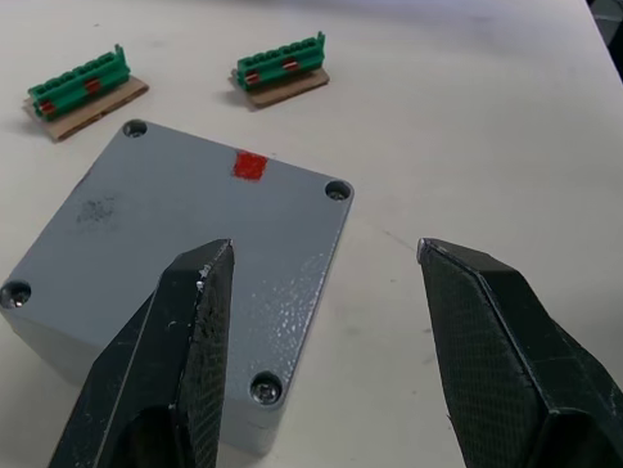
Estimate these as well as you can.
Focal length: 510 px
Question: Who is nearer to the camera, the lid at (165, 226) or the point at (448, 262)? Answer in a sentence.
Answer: Between the point at (448, 262) and the lid at (165, 226), the nearer to the camera turns out to be the point at (448, 262).

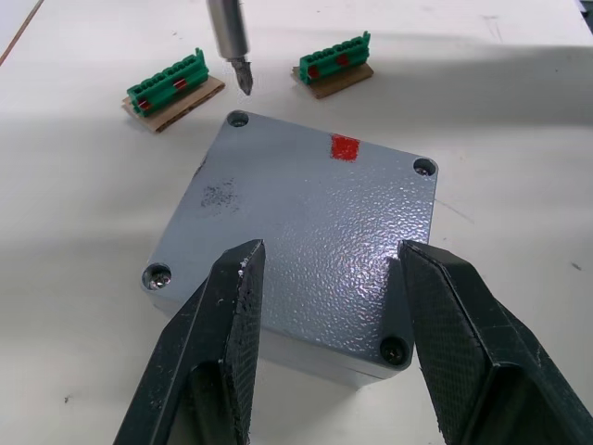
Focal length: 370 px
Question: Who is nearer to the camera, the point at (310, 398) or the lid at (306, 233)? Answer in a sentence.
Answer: Between the lid at (306, 233) and the point at (310, 398), the nearer to the camera turns out to be the lid at (306, 233).

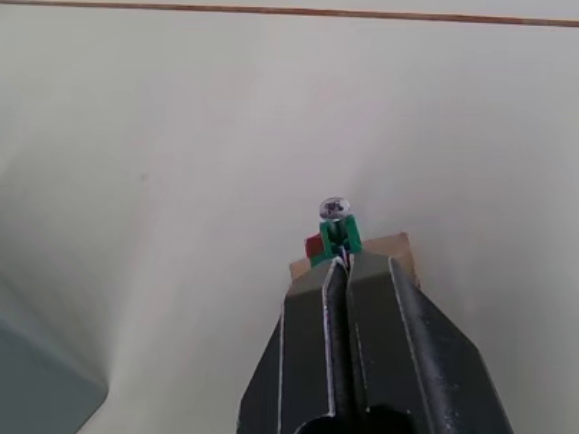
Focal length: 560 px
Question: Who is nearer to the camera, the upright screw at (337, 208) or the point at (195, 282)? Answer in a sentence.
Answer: Between the point at (195, 282) and the upright screw at (337, 208), the nearer to the camera turns out to be the upright screw at (337, 208).

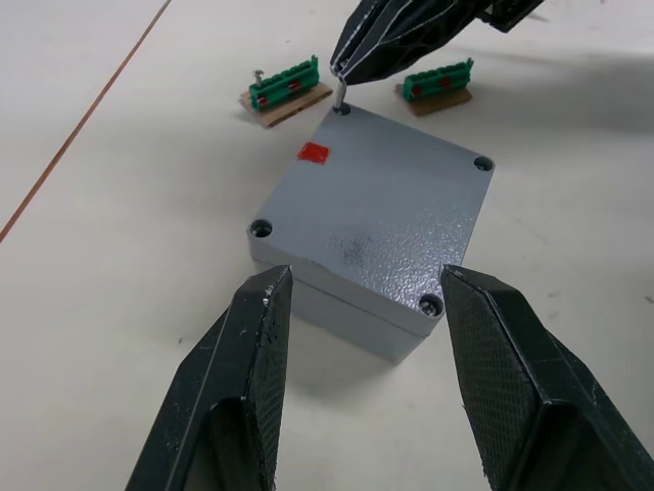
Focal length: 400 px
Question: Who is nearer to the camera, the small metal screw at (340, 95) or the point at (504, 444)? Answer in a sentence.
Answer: Between the point at (504, 444) and the small metal screw at (340, 95), the nearer to the camera turns out to be the point at (504, 444).

